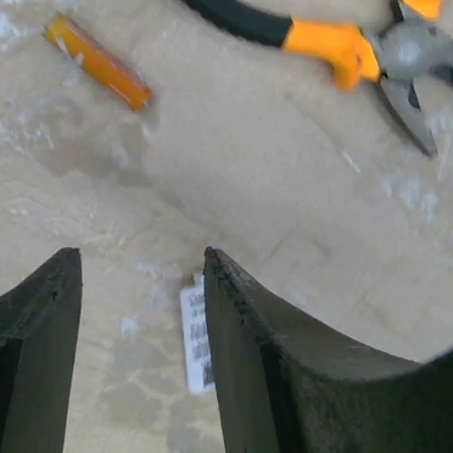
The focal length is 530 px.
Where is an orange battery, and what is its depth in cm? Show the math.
Location: (65, 35)
Opposite edges: (50, 23), (147, 102)
Apparent size = √((147 − 50)² + (102 − 23)²) = 125 px
True size ≈ 4.2 cm
Depth = focal length × true size / apparent size = 530 × 4.2 / 125 = 17.8 cm
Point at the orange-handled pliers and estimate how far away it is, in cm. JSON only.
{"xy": [402, 54], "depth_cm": 18.4}
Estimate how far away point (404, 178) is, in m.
0.210
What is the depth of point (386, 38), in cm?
18.3
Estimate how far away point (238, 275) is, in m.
0.116
